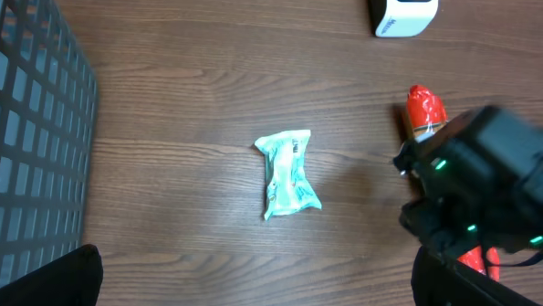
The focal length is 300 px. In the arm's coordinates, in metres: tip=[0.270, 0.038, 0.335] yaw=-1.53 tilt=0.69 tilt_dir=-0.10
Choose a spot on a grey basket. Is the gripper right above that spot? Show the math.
Grey basket: pixel (28, 96)
Spot straight below the gripper: (224, 232)
Offset right in the picture ≈ -0.178 m
Offset up in the picture ≈ 0.117 m
Picture right, in the arm's axes = (cos(yaw), sin(yaw)) = (cos(-1.53), sin(-1.53)) = (0.041, -0.999)
Picture up, in the arm's axes = (-sin(yaw), cos(yaw)) = (0.999, 0.041)
Move = offset right × picture right + offset up × picture up = -0.178 × (0.041, -0.999) + 0.117 × (0.999, 0.041) = (0.110, 0.183) m
New position = tip + move = (0.270, 0.038) + (0.110, 0.183) = (0.380, 0.221) m
Length of the move = √(0.110² + 0.183²) = 0.214 m
Lined up (within 0.02 m)? 0.214 ≥ 0.02, so no
